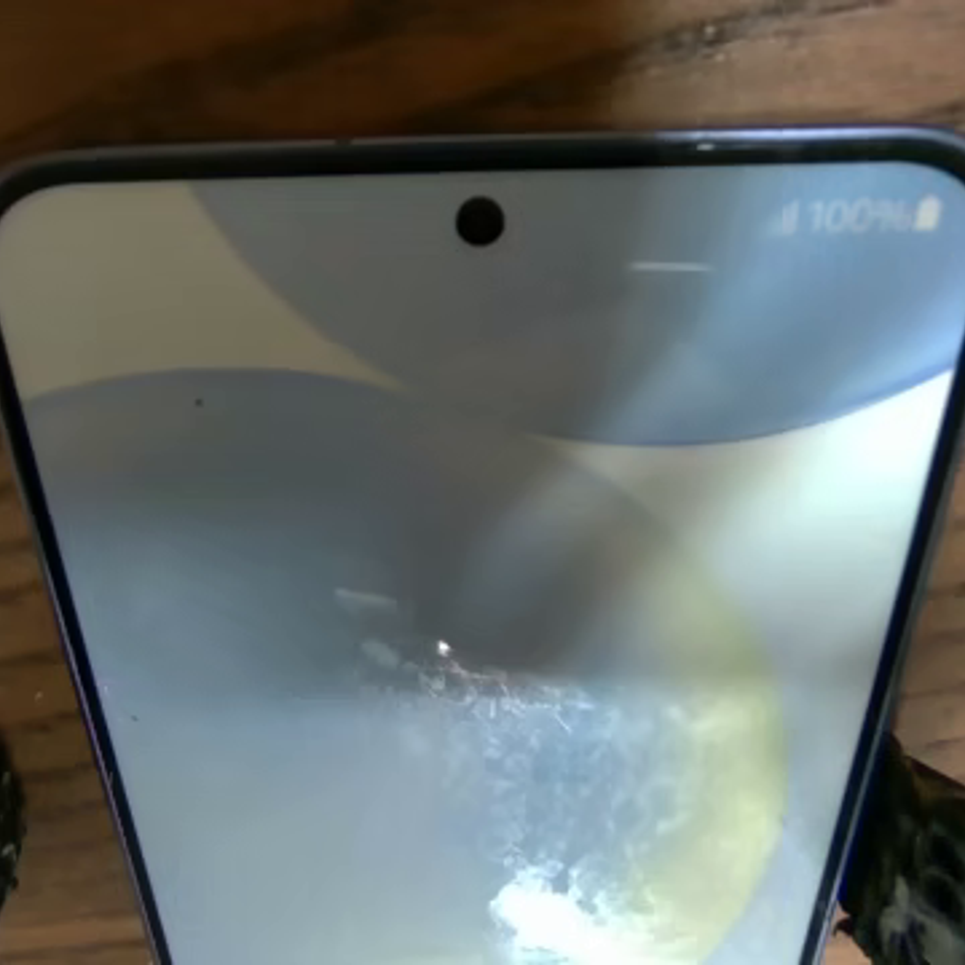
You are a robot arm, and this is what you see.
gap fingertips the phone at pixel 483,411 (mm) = 48
